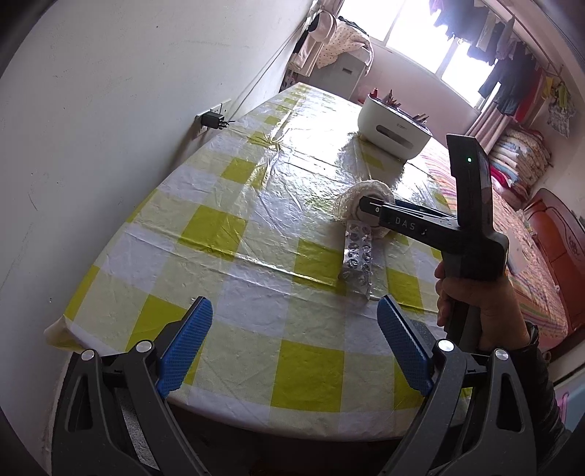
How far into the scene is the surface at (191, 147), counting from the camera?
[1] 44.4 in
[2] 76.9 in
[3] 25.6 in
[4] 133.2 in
3

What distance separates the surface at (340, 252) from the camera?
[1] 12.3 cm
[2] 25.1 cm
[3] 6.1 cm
2

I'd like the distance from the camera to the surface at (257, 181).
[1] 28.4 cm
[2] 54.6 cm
1

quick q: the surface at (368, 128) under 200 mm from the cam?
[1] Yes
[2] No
2

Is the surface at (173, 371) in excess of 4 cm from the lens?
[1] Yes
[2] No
1

